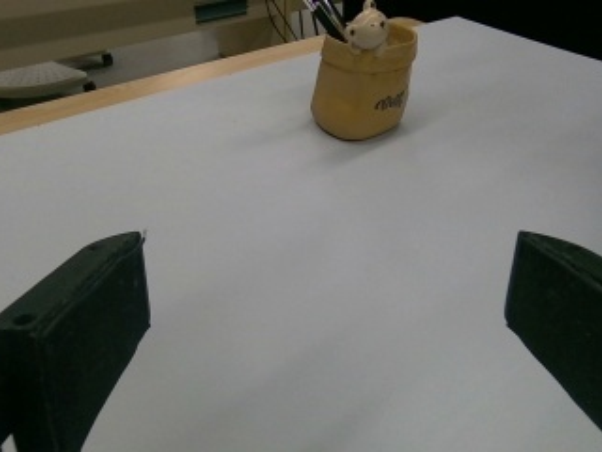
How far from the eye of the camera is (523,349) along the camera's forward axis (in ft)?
0.697

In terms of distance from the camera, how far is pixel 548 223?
287mm

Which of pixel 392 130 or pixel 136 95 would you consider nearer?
pixel 392 130

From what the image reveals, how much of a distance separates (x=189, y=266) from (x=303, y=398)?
10.6 cm

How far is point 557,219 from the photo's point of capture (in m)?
0.290

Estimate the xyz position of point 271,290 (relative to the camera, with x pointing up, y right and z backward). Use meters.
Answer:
(-0.037, -0.017, -0.235)

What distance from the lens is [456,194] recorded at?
12.08 inches

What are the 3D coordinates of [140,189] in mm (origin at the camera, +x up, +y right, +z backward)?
(28, -121, -301)

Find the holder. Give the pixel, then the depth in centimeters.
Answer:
(365,80), 32.3 centimeters

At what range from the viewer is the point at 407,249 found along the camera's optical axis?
0.263m

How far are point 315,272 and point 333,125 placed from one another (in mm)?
156

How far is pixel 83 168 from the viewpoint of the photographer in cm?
31.9

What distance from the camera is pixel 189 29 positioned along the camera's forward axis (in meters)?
1.473

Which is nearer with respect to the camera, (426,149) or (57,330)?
(57,330)

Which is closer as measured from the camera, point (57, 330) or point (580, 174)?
point (57, 330)

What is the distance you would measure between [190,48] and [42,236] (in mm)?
2212

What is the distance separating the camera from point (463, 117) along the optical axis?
15.68 inches

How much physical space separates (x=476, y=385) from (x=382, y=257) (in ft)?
0.293
